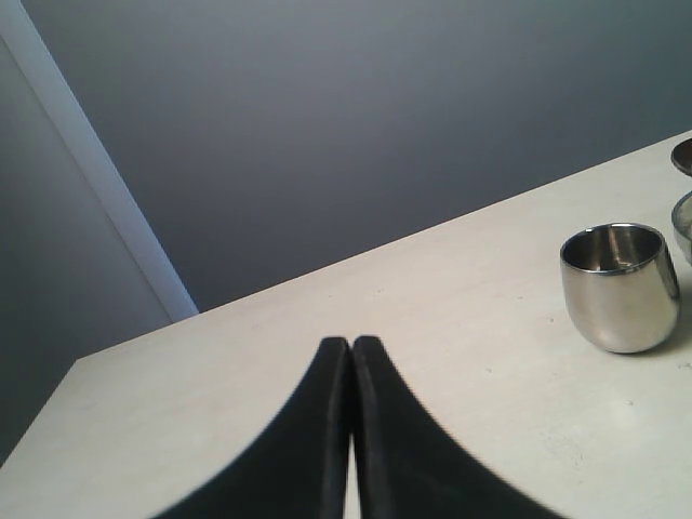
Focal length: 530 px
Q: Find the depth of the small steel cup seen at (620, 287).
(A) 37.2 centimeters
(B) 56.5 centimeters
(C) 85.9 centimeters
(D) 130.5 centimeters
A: (A)
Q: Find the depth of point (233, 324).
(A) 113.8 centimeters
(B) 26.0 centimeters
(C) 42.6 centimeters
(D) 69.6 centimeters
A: (D)
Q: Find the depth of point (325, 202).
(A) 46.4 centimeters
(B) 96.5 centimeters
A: (B)
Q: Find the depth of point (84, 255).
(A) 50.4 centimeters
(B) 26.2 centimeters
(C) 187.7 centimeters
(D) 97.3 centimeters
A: (D)
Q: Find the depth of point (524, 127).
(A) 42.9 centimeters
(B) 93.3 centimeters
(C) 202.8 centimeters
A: (B)
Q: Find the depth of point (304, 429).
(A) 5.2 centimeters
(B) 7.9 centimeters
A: (B)
